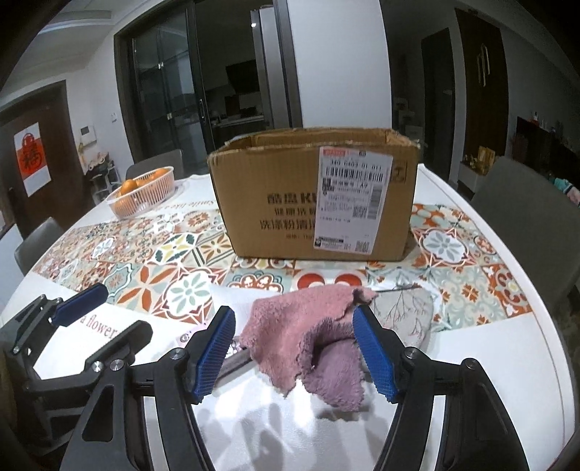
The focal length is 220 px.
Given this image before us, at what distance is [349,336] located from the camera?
16.2 cm

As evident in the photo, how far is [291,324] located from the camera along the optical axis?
0.190 metres

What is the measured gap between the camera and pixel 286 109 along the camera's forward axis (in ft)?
4.340

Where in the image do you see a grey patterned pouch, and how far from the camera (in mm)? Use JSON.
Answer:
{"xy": [406, 311], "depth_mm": 180}

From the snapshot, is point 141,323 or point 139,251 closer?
point 141,323

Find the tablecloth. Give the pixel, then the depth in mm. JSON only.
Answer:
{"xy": [173, 260], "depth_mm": 333}

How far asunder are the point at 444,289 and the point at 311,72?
142.1 centimetres

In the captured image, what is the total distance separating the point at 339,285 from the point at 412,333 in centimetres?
8.3

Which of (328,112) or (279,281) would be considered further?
(328,112)

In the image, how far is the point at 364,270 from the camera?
0.271 metres

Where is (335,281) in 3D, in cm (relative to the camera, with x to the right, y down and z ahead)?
(5.0, 3.8, 26.2)

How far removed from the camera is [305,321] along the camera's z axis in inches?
7.48

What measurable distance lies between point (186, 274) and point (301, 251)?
172 mm

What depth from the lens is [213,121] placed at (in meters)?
3.248

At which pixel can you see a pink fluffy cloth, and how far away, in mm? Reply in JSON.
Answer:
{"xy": [308, 340], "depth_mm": 148}

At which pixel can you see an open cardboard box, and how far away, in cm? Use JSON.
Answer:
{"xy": [311, 195], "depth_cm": 23.4}

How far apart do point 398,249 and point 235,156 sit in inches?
8.70

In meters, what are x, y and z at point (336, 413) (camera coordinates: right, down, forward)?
(0.035, 0.132, 0.142)

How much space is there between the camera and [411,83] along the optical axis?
7.862 ft

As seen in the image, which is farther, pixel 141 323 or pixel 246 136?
pixel 246 136

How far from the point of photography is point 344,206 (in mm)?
235
